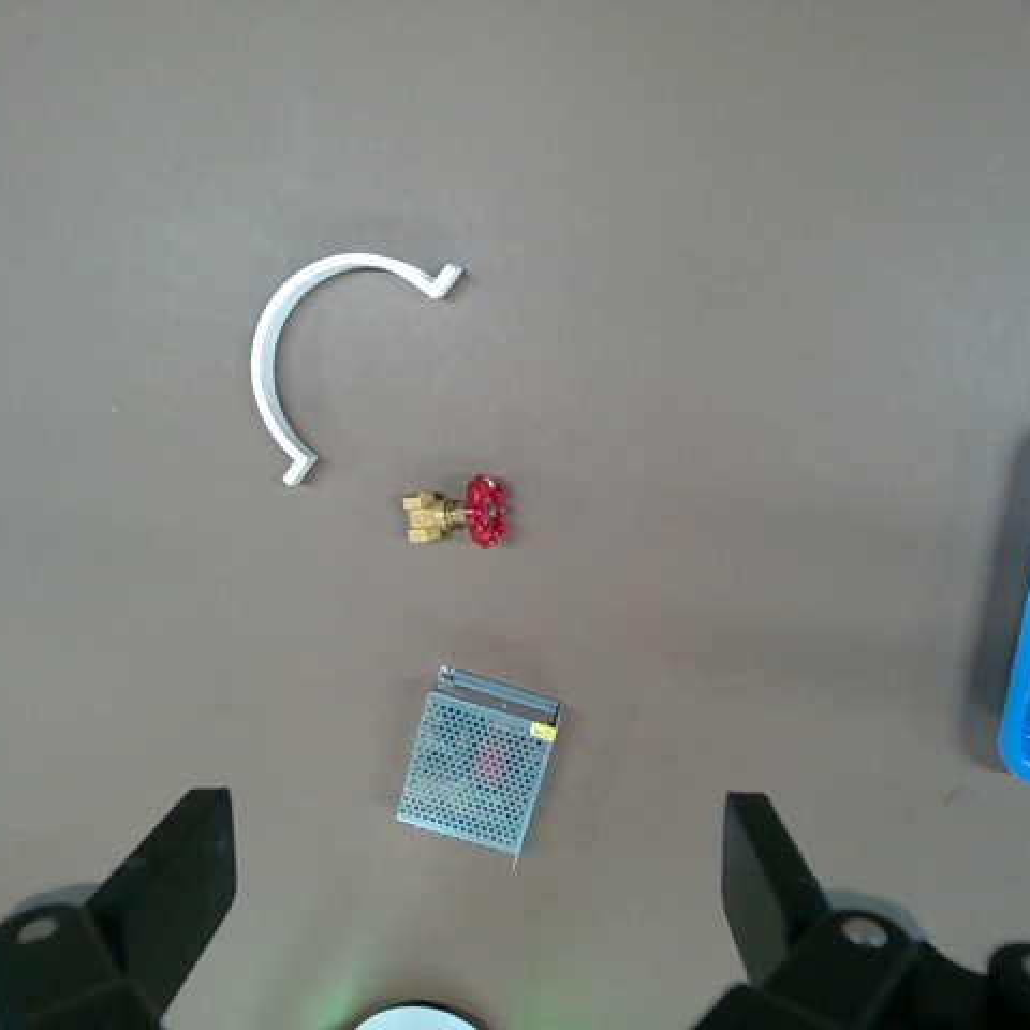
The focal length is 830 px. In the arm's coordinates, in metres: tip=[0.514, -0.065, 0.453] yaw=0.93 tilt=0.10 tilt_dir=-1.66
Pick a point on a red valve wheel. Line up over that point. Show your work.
Red valve wheel: at (483, 505)
Where the gripper would land: (570, 520)
Error right in the picture ≈ -0.058 m
Error up in the picture ≈ 0.017 m
Picture right, in the arm's axes = (cos(yaw), sin(yaw)) = (cos(0.93), sin(0.93)) = (0.598, 0.802)
Picture up, in the arm's axes = (-sin(yaw), cos(yaw)) = (-0.802, 0.598)
Move = error right × picture right + error up × picture up = -0.058 × (0.598, 0.802) + 0.017 × (-0.802, 0.598) = (-0.048, -0.036) m
Goal = tip + move = (0.514, -0.065) + (-0.048, -0.036) = (0.466, -0.101) m
Distance to move = √((-0.048)² + (-0.036)²) = 0.060 m
Lined up before moving (within 0.02 m)? 0.060 ≥ 0.02, so no
